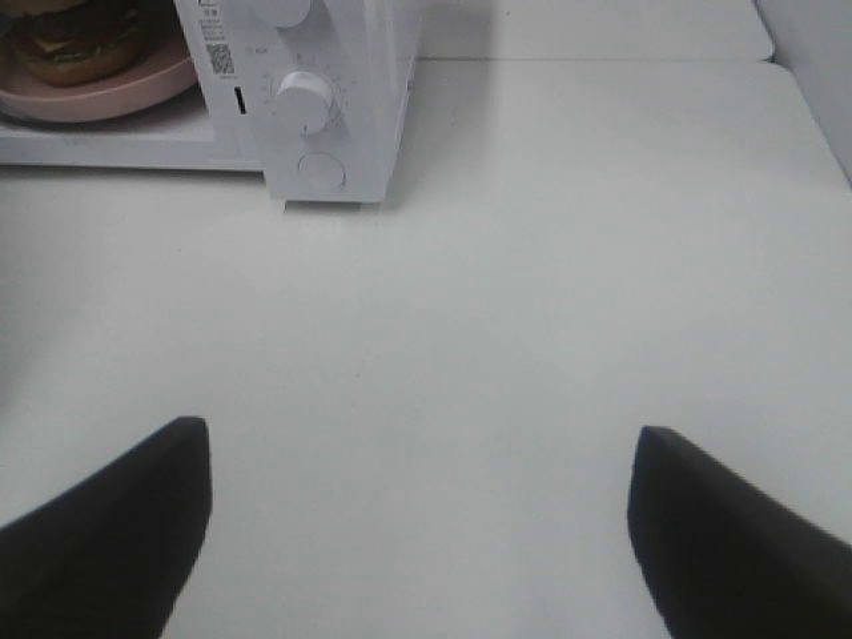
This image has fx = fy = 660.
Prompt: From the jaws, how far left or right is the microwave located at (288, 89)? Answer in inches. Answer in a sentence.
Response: The horizontal offset in the image from the tool tip to the microwave located at (288, 89) is 3.2in to the left.

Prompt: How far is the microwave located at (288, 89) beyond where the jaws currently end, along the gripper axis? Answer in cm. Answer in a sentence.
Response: In the gripper's forward direction, the gap from the tips to the microwave located at (288, 89) measures 35.1cm.

